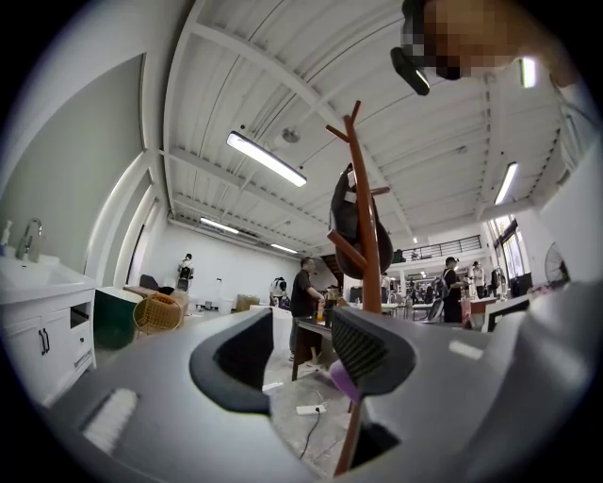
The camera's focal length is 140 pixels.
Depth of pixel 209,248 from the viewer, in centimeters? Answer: 396.9
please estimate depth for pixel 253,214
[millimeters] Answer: 3563
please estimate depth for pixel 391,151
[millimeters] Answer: 1551
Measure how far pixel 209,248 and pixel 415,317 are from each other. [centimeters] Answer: 617.1
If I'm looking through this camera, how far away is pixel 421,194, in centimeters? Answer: 217.0
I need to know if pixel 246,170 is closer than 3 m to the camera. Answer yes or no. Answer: yes
